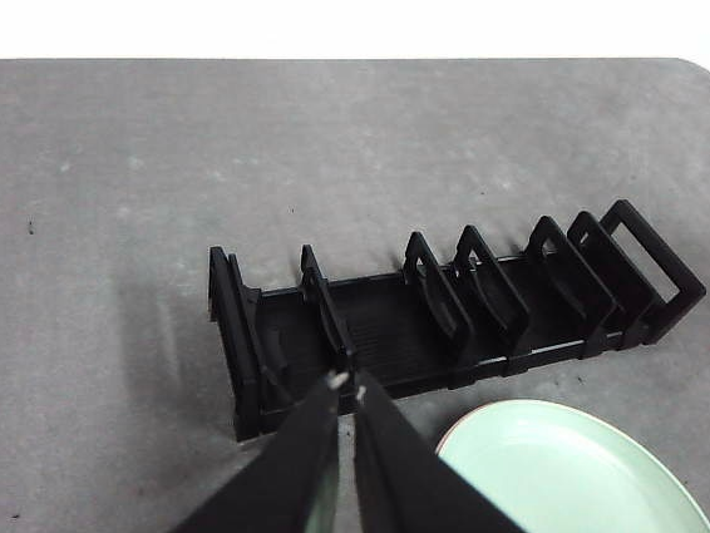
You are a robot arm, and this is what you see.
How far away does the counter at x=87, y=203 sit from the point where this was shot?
About 52.8 centimetres
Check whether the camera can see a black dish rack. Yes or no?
Yes
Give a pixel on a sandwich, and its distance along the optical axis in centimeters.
I can't spot any sandwich.
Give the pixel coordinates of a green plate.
x=576, y=482
